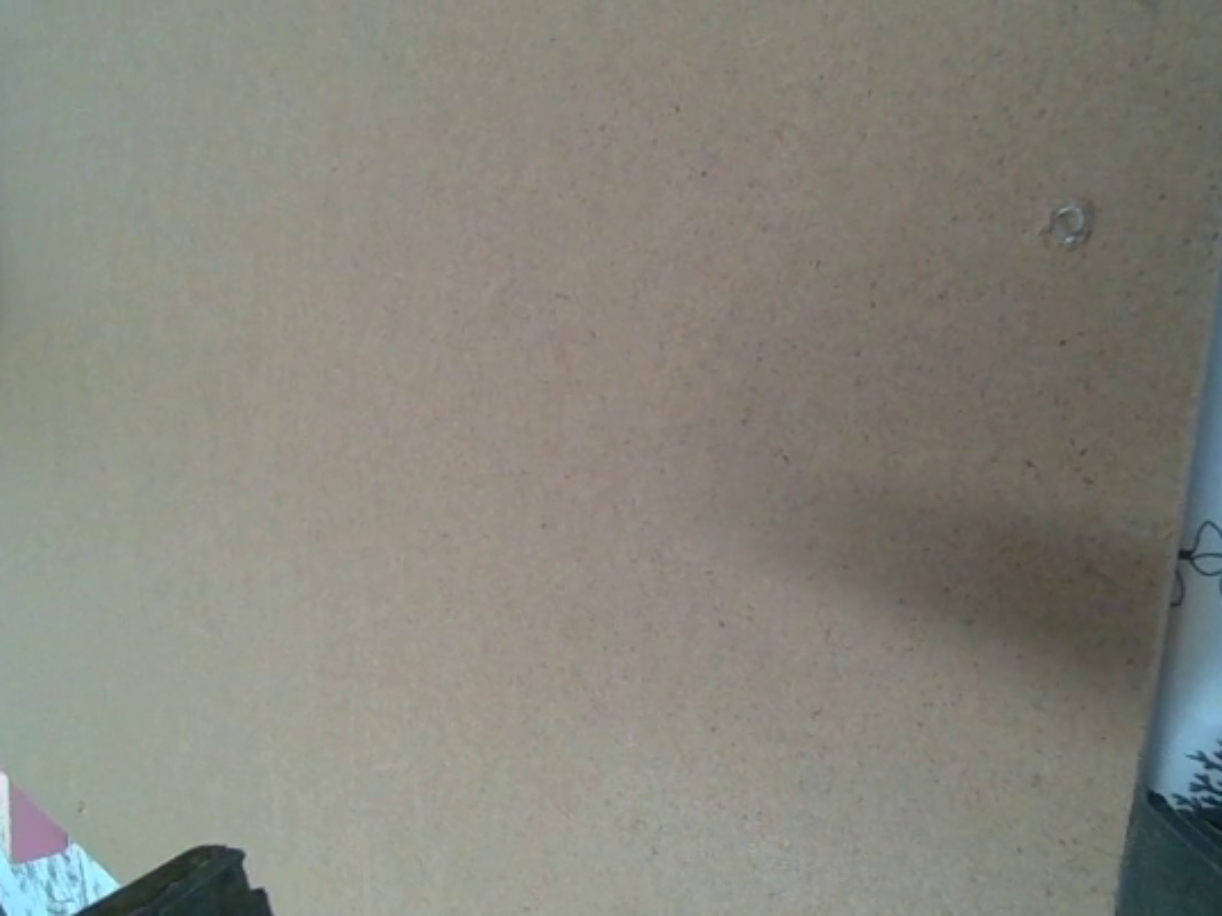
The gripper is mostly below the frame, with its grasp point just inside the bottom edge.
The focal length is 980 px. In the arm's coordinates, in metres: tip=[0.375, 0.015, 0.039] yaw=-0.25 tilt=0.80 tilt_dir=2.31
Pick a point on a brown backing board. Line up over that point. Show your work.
Brown backing board: at (579, 431)
Going straight down, the gripper lands at: (868, 824)
Gap right in the image ≈ -0.047 m
Gap up in the image ≈ 0.050 m
Image right, in the arm's axes = (cos(yaw), sin(yaw)) = (cos(-0.25), sin(-0.25)) = (0.969, -0.247)
Image up, in the arm's axes = (-sin(yaw), cos(yaw)) = (0.247, 0.969)
Move = gap right × image right + gap up × image up = -0.047 × (0.969, -0.247) + 0.050 × (0.247, 0.969) = (-0.033, 0.060) m
Goal = tip + move = (0.375, 0.015) + (-0.033, 0.060) = (0.342, 0.075) m
Distance to move = √((-0.033)² + 0.060²) = 0.068 m
Lined up already (within 0.02 m)? 0.068 ≥ 0.02, so no
